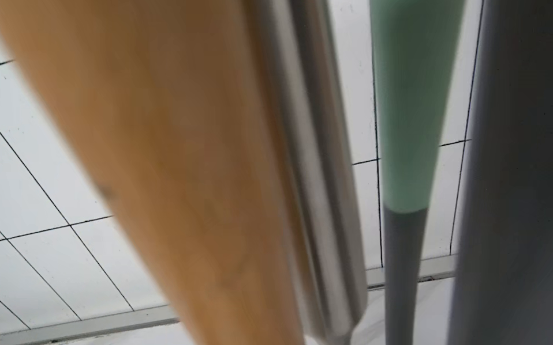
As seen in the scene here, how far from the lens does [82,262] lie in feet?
1.414

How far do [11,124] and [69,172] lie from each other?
0.059 metres

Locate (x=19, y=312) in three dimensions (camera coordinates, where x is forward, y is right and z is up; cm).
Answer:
(47.8, -33.6, -17.1)

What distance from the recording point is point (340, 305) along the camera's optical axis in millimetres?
91

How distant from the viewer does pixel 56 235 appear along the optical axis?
40.7 centimetres

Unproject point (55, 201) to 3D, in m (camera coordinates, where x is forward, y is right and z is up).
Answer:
(0.380, -0.222, -0.028)

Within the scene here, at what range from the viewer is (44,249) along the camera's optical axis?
41.6cm

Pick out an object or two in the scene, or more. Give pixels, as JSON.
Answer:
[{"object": "mint-handled utensil", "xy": [415, 47]}, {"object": "spatula", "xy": [143, 136]}]

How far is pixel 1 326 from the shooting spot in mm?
493

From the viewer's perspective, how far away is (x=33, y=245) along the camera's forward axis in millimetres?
413

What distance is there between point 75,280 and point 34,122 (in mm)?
202

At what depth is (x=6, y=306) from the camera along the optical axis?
0.471 m

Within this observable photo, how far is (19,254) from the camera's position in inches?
16.53
